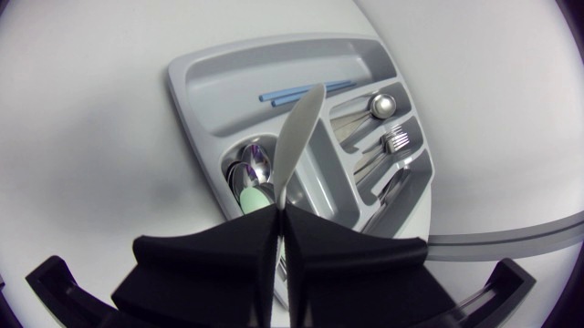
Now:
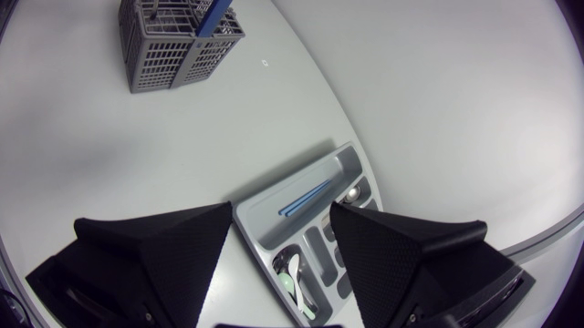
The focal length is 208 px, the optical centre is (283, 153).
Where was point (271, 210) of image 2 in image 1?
[246, 90]
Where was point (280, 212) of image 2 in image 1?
[262, 97]
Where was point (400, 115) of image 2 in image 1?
[437, 27]
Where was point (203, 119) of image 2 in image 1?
out of view
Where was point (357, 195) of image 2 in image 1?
[392, 109]
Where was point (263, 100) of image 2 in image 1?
out of view
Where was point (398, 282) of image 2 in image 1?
on the gripper
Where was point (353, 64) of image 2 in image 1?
out of view
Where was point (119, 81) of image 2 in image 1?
out of view
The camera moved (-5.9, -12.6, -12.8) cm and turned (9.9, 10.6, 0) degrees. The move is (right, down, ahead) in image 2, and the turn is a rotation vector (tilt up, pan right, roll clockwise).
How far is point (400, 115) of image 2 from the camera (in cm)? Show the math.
Match in image 1: (437, 27)
Lens distortion: too large to triangulate
Estimated depth: about 58.0 cm
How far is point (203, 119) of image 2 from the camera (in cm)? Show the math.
Match in image 1: out of view, so can't triangulate
Estimated depth: about 30.7 cm
